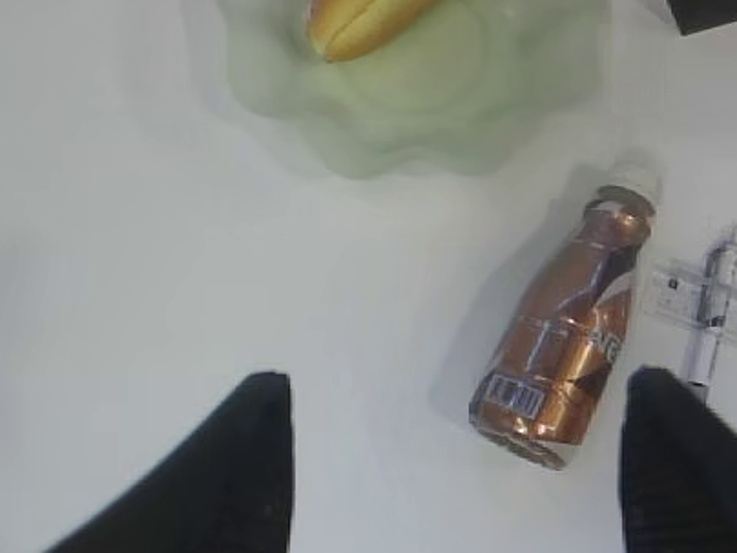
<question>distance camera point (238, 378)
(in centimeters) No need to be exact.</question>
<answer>about 50 centimeters</answer>
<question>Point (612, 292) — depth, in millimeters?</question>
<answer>about 450 millimeters</answer>
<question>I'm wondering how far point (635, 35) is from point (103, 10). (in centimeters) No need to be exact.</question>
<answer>about 33 centimeters</answer>
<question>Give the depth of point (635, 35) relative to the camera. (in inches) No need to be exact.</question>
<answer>about 21 inches</answer>
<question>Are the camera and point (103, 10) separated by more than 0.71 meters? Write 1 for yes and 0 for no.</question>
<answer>0</answer>
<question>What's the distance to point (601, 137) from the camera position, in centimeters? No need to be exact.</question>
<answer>about 52 centimeters</answer>
